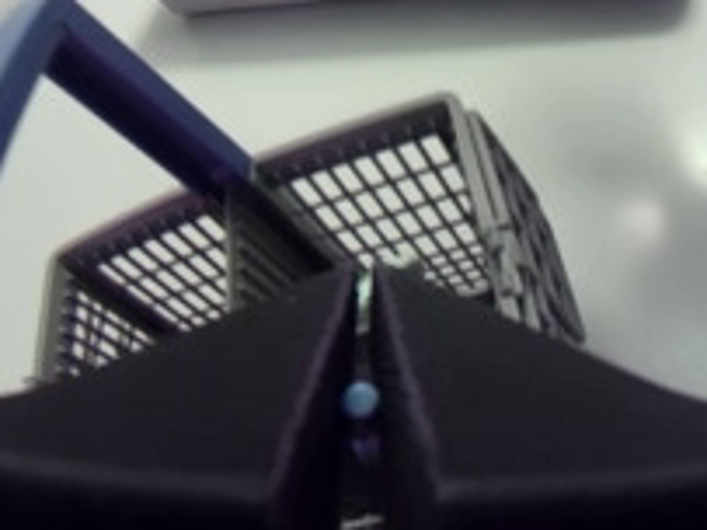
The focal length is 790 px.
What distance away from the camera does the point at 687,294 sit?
0.901ft

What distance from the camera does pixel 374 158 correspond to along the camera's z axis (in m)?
0.25

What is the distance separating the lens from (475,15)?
1.274 ft

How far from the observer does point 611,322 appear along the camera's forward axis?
0.28m

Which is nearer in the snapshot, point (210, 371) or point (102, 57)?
point (210, 371)

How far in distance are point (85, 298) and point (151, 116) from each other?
3.77 inches

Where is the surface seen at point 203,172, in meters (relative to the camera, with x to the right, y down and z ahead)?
(-0.043, -0.026, 0.222)

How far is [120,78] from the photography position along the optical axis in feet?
0.60

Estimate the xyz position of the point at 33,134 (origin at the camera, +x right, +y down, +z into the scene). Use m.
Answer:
(-0.232, -0.086, 0.532)

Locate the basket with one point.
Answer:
[451,200]

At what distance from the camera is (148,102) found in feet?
0.64

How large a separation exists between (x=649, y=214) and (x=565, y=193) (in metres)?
0.04

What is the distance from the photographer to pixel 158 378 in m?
0.06

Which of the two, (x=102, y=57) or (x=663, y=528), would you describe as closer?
(x=663, y=528)

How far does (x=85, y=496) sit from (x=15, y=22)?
0.14m

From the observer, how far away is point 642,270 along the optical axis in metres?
0.29

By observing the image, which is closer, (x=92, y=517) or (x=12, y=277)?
(x=92, y=517)

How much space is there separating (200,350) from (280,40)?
0.41 meters
